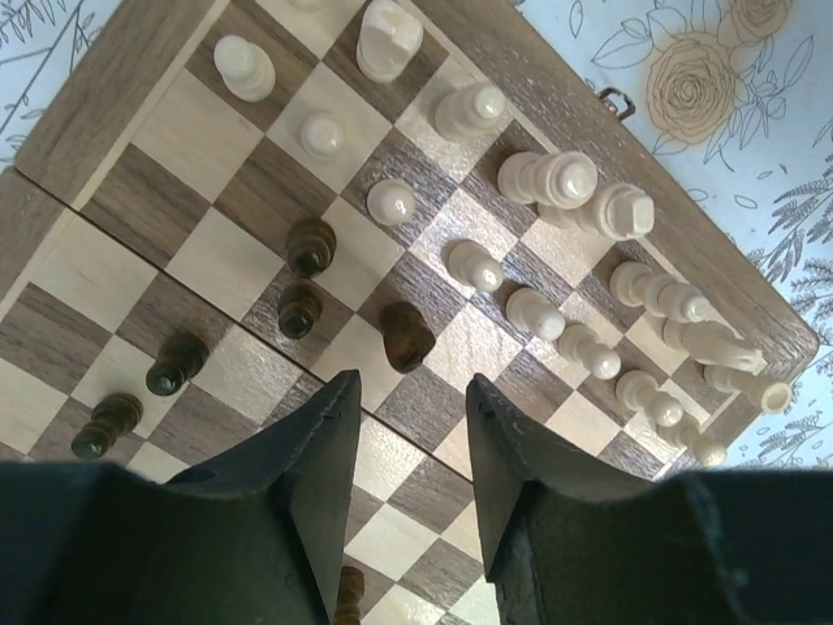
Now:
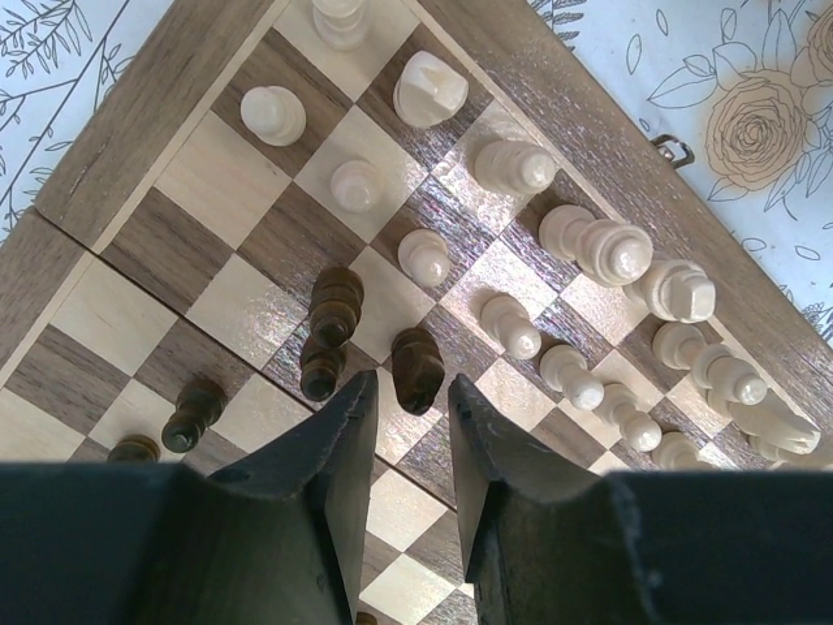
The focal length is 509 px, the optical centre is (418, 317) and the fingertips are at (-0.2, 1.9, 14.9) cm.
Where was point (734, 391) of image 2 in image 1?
[681, 310]
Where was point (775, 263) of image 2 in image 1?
[717, 212]
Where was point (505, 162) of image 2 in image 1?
[460, 99]
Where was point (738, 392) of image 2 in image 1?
[685, 311]
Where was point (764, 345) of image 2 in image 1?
[710, 283]
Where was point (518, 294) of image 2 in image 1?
[482, 240]
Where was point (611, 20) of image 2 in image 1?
out of view
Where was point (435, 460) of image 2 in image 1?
[413, 407]
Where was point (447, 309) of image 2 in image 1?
[415, 256]
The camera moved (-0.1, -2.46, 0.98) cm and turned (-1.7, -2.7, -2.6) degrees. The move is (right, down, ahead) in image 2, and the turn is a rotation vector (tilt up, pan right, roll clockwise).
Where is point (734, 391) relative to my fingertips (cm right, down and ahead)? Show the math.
Same point in image 1: (681, 310)
Lens distortion: small
Without the rotation = (681, 310) rotated by (1.7, 2.7, 2.6) degrees = (713, 307)
Disparity in y = 307 - 391 = -84 px
Pixels from centre = 307 - 317 = -10 px
Depth = (focal length * move down - pixels from centre * move ahead) / disparity = (509 * (-2.46) - (-10) * 0.98) / (-84) = (-1252.14 - (-9.8)) / (-84) = -1242.34 / (-84) = 14.8 cm
Right of the camera = (x - centre x) * depth / focal length = (734 - 418) * 14.8 / 509 = 9.2 cm
Down from the camera = (y - centre y) * depth / focal length = (391 - 317) * 14.8 / 509 = 2.2 cm
From the fingertips = (right, down, depth) - fingertips = (9.2, 2.2, 14.8) - (-0.2, 1.9, 14.9) = (9.4, 0.3, -0.1) cm
Is that point where the fingertips would close? no
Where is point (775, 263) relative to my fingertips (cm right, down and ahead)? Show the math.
Same point in image 1: (717, 212)
Lens distortion: small
Without the rotation = (717, 212) rotated by (1.7, 2.7, 2.6) degrees = (757, 208)
Disparity in y = 208 - 263 = -55 px
Pixels from centre = 208 - 317 = -109 px
Depth = (focal length * move down - pixels from centre * move ahead) / disparity = (509 * (-2.46) - (-109) * 0.98) / (-55) = (-1252.14 - (-106.82)) / (-55) = -1145.32 / (-55) = 20.8 cm
Right of the camera ~ 14.8 cm
Down from the camera ~ -2.2 cm
From the fingertips = (right, down, depth) - fingertips = (14.8, -2.2, 20.8) - (-0.2, 1.9, 14.9) = (15.0, -4.1, 5.9) cm
Is that point where the fingertips would close? no
